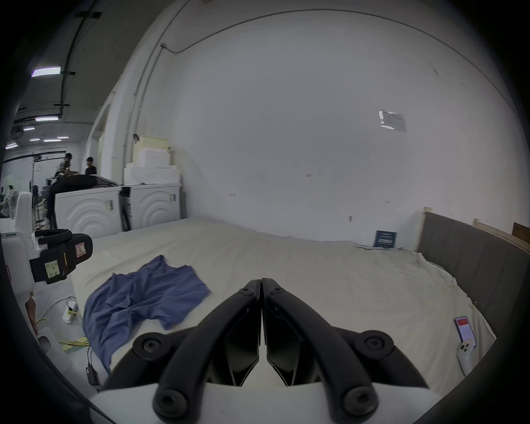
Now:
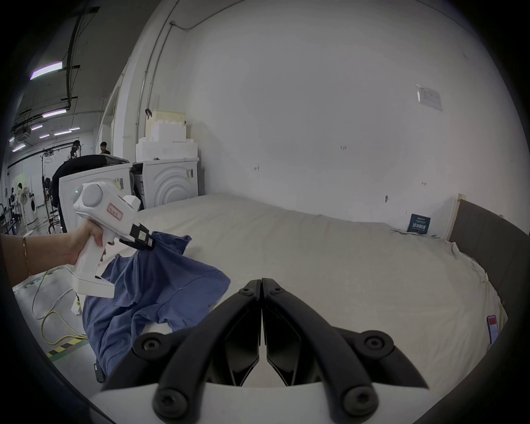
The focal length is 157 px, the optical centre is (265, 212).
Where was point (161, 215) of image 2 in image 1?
[147, 235]
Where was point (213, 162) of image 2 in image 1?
[194, 187]
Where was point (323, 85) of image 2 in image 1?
[292, 117]
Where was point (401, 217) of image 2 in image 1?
[366, 234]
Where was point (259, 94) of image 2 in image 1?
[236, 126]
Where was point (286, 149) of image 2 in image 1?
[258, 177]
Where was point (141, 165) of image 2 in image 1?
[128, 188]
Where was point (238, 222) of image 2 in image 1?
[214, 243]
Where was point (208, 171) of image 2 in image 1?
[189, 195]
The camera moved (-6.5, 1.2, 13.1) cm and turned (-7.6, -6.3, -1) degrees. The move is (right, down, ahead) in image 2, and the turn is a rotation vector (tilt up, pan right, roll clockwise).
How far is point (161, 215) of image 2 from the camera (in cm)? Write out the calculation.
Same point in image 1: (147, 235)
Lens distortion: too large to triangulate
Depth ≈ 79.2 cm
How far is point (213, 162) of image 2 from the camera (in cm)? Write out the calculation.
Same point in image 1: (194, 187)
Lens distortion: small
With the camera's turn undone = (194, 187) rotated by (7.6, 6.3, 1) degrees = (213, 166)
Disparity in y = 166 − 162 = 4 px, too small to triangulate
Depth ≈ 142.6 cm
